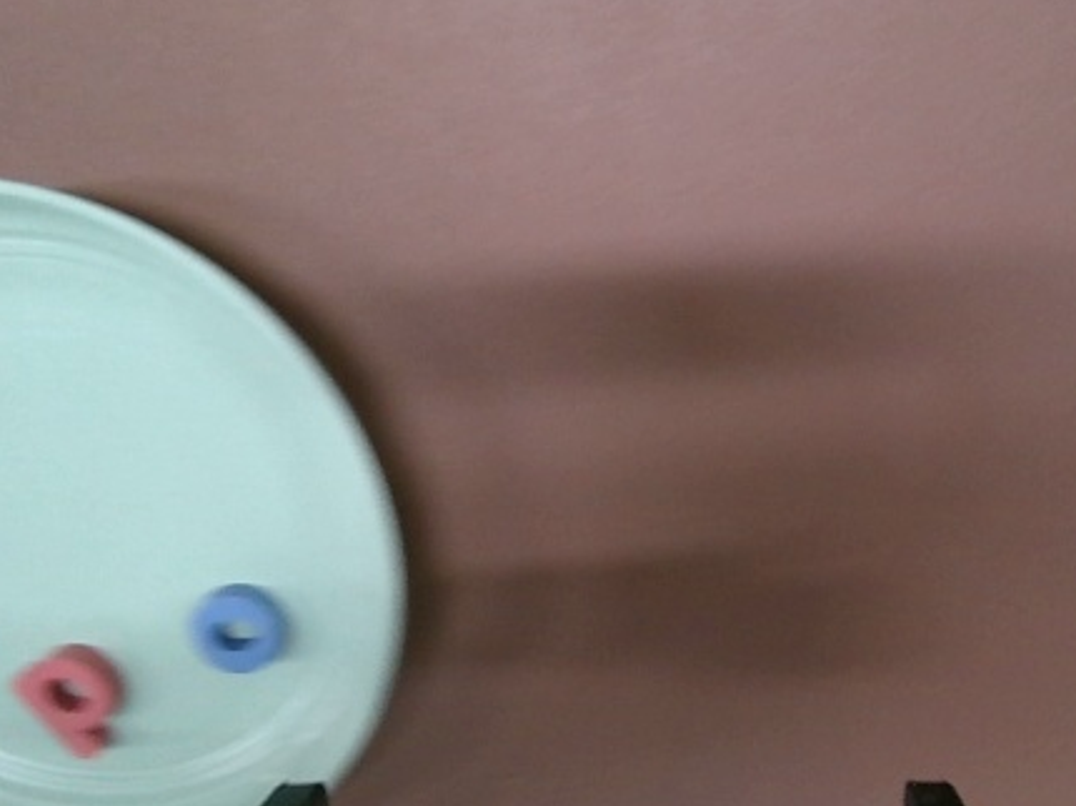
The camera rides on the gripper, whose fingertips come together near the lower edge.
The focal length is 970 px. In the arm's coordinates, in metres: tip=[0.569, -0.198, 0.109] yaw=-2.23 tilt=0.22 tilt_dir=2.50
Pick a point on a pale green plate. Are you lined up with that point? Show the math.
Pale green plate: pixel (108, 439)
Where the gripper would land: (642, 530)
Error right in the picture ≈ -0.145 m
Error up in the picture ≈ 0.032 m
Picture right, in the arm's axes = (cos(yaw), sin(yaw)) = (cos(-2.23), sin(-2.23)) = (-0.612, -0.790)
Picture up, in the arm's axes = (-sin(yaw), cos(yaw)) = (0.790, -0.612)
Move = error right × picture right + error up × picture up = -0.145 × (-0.612, -0.790) + 0.032 × (0.790, -0.612) = (0.114, 0.095) m
Target = tip + move = (0.569, -0.198) + (0.114, 0.095) = (0.683, -0.103) m
Length of the move = √(0.114² + 0.095²) = 0.148 m
Lined up (within 0.02 m)? 0.148 ≥ 0.02, so no
